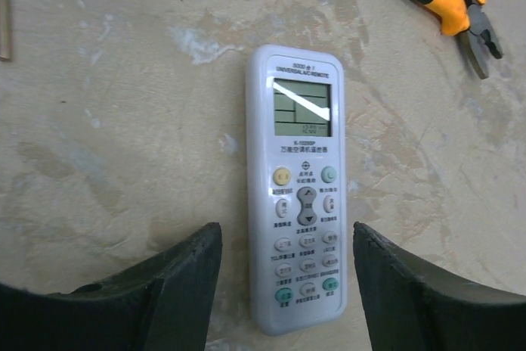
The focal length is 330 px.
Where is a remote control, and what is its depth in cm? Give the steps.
Pixel: (295, 114)
Endpoints: (294, 49), (299, 328)
Span in the image = sqrt((299 - 294)^2 + (328 - 49)^2) = 279 px
Actual span: about 12.8 cm
Depth = focal length * actual span / span in the image = 330 * 12.8 / 279 = 15.1 cm
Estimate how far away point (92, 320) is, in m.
0.051
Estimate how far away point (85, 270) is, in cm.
13.0
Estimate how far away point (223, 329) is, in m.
0.157
